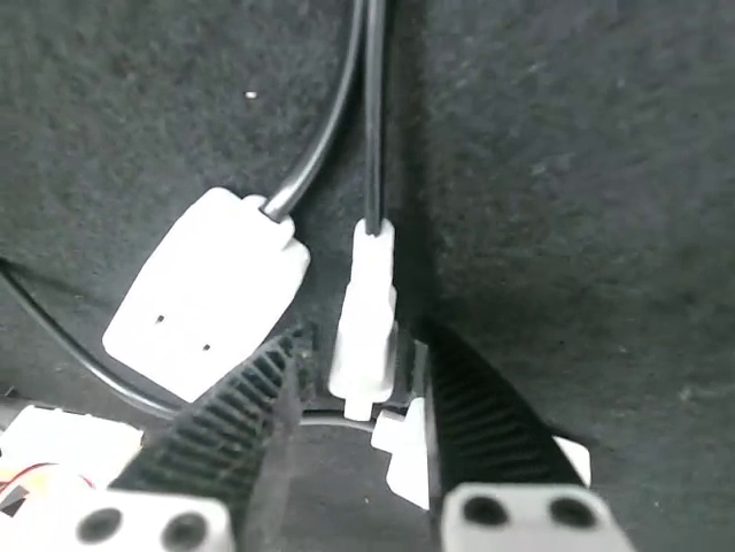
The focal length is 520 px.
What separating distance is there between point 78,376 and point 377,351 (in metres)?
0.122

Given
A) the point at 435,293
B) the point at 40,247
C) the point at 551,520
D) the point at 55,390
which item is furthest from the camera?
the point at 55,390

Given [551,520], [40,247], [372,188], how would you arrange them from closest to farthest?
[551,520]
[372,188]
[40,247]

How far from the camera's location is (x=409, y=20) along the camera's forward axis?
0.083 metres

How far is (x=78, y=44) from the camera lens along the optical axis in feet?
0.322

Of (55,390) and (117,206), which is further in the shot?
(55,390)

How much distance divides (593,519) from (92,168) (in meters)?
0.117

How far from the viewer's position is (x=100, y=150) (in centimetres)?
11.3

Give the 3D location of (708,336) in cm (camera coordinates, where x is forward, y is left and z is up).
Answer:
(10.9, -7.2, -1.4)

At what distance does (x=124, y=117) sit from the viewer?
0.106 metres

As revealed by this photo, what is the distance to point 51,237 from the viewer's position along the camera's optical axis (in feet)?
0.444

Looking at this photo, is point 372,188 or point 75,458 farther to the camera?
point 75,458

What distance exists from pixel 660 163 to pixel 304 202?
2.60 inches

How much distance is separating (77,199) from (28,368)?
9.3 cm

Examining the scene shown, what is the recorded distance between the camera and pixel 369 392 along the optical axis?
0.377 ft

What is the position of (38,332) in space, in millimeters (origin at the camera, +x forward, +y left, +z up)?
(167, 103, -21)

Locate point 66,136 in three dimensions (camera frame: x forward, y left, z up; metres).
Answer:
(0.113, 0.064, 0.028)

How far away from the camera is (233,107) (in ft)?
0.326

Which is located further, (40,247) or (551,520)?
(40,247)

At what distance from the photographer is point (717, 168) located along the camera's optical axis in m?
0.087

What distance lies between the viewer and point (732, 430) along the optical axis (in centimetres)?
12.5

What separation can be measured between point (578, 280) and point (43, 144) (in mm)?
119

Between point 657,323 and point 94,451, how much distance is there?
0.190 m
